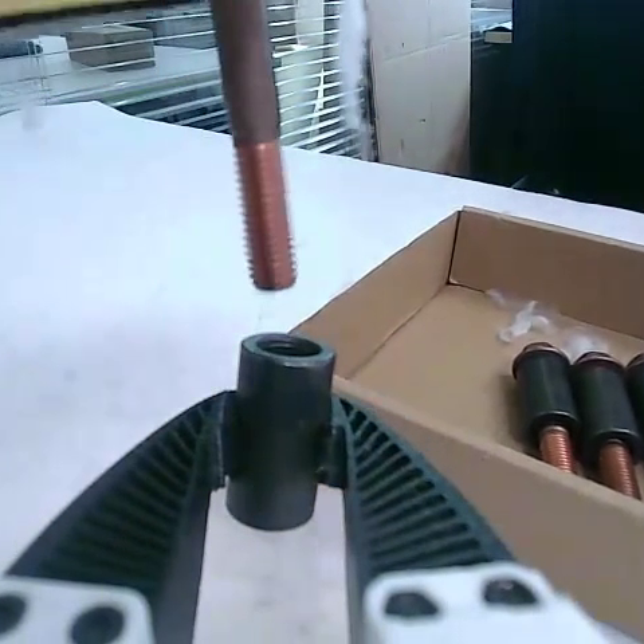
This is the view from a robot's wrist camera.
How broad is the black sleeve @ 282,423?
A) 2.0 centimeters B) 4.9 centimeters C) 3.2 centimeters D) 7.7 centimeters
A) 2.0 centimeters

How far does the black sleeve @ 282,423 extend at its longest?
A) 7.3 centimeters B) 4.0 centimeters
B) 4.0 centimeters

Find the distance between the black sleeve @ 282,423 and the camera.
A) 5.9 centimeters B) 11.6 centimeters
B) 11.6 centimeters

